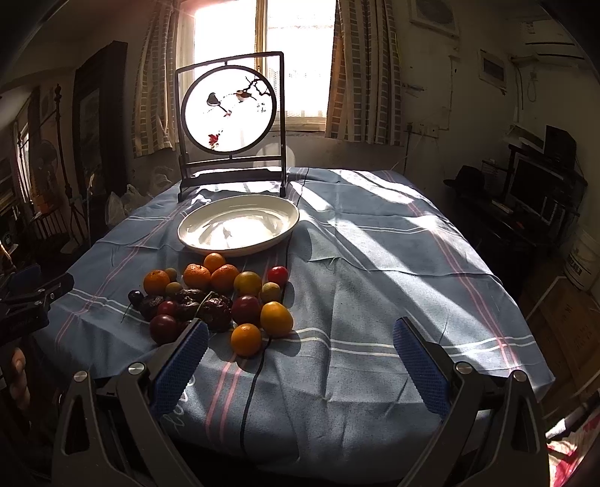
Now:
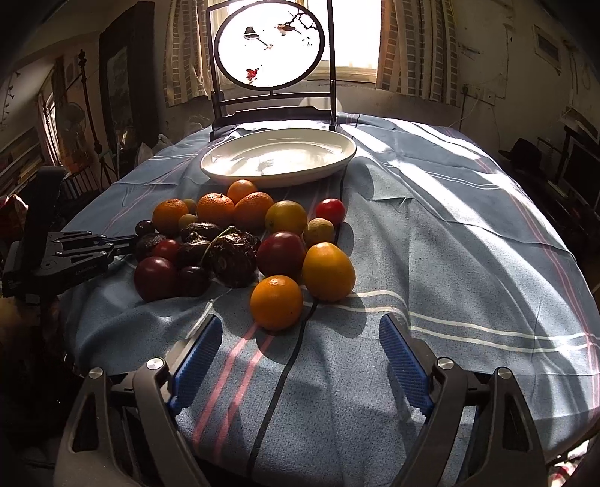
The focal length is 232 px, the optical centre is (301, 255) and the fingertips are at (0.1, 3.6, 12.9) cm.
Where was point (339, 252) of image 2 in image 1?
[282, 307]
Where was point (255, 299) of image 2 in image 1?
[233, 338]
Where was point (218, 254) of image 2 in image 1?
[207, 312]
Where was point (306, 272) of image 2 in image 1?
[263, 321]
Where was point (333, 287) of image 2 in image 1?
[278, 328]
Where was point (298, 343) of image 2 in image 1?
[261, 362]
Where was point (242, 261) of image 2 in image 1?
[222, 315]
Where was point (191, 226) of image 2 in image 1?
[183, 292]
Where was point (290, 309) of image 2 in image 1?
[254, 342]
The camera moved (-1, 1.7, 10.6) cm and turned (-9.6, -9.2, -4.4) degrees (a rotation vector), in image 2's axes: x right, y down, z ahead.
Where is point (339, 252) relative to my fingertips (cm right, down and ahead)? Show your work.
In image 1: (282, 307)
Lens distortion: too large to triangulate
Depth by eye ~ 15.7 cm
Right of the camera = (x - centre x) * depth / focal length = (339 - 301) * 15.7 / 232 = 2.6 cm
Down from the camera = (y - centre y) * depth / focal length = (252 - 255) * 15.7 / 232 = -0.2 cm
Offset = (right, down, depth) - fingertips = (2.6, -0.2, 15.7) - (0.1, 3.6, 12.9) = (2.5, -3.8, 2.8) cm
Between the fingers? no
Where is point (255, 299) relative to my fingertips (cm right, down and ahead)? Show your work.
In image 1: (233, 338)
Lens distortion: too large to triangulate
Depth by eye ~ 14.0 cm
Right of the camera = (x - centre x) * depth / focal length = (255 - 301) * 14.0 / 232 = -2.8 cm
Down from the camera = (y - centre y) * depth / focal length = (299 - 255) * 14.0 / 232 = 2.7 cm
Offset = (right, down, depth) - fingertips = (-2.8, 2.7, 14.0) - (0.1, 3.6, 12.9) = (-2.9, -0.9, 1.1) cm
Between the fingers? maybe
